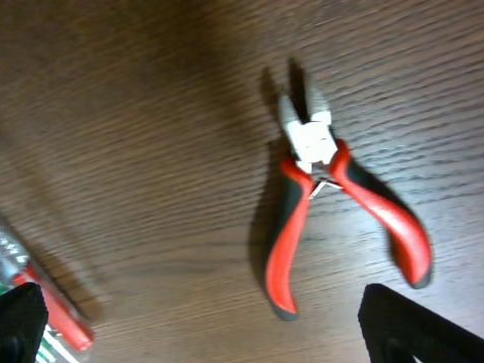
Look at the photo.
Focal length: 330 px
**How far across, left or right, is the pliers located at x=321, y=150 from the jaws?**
1.7 in to the right

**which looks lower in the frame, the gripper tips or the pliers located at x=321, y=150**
the gripper tips

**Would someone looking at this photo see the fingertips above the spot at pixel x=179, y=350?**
yes

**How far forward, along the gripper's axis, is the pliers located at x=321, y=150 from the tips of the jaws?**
1.5 in

